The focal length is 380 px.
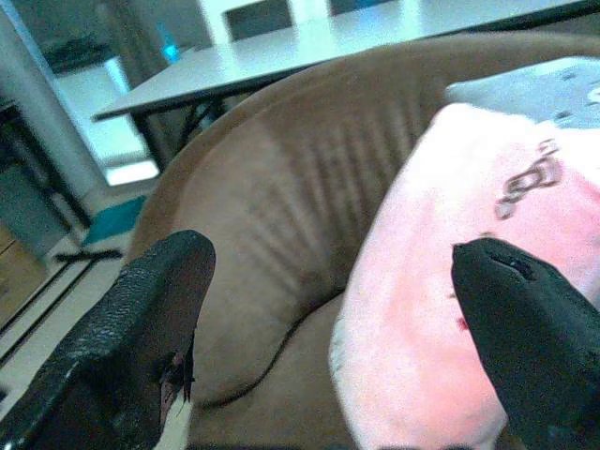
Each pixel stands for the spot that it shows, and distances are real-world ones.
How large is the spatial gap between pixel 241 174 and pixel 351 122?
199 millimetres

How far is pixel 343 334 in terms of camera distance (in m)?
0.458

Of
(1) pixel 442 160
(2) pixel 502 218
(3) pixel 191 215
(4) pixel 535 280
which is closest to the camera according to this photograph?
(4) pixel 535 280

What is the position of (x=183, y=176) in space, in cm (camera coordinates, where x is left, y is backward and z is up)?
(18.6, -57.6, 6.9)

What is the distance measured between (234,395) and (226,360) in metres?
0.072

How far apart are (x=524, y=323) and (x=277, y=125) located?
0.596 meters

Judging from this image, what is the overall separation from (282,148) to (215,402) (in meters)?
0.407

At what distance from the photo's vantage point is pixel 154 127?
95.8cm

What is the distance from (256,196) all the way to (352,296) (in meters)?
0.235

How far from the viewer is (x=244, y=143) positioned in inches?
24.22

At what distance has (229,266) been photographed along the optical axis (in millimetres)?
553

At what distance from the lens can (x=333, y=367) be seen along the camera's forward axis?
1.546 feet

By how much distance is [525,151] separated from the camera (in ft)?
0.970

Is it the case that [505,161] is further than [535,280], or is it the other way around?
[505,161]

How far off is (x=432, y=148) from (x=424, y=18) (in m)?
0.620

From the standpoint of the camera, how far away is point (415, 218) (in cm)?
37.4

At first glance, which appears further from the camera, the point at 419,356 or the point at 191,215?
the point at 191,215

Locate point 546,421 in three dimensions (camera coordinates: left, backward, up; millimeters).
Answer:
(-42, -67, -35)

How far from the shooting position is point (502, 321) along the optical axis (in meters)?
0.077

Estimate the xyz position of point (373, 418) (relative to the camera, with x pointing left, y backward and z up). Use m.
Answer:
(-0.067, -0.384, -0.198)

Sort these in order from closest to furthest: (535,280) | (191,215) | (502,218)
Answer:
(535,280) → (502,218) → (191,215)

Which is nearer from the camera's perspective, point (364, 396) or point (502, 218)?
point (502, 218)

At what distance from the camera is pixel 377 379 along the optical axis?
382 mm
